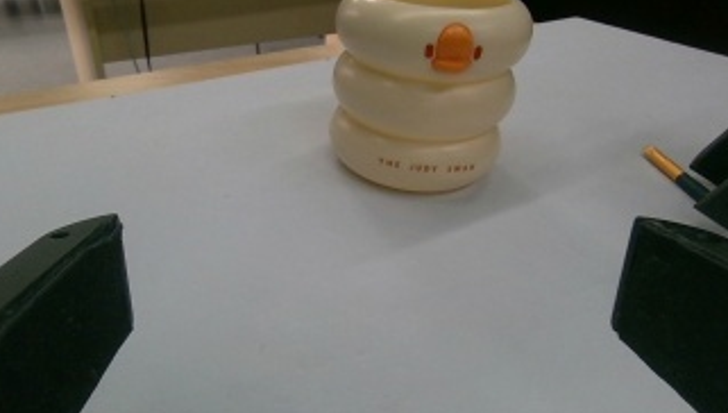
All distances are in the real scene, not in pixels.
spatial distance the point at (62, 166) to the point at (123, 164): 36 millimetres.
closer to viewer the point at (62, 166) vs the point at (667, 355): The point at (667, 355).
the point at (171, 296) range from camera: 207 millimetres.
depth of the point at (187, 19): 1513 millimetres.
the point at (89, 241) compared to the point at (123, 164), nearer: The point at (89, 241).
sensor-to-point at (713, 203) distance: 269 millimetres.
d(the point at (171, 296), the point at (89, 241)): 140 millimetres.
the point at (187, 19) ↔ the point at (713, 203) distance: 1557 millimetres.
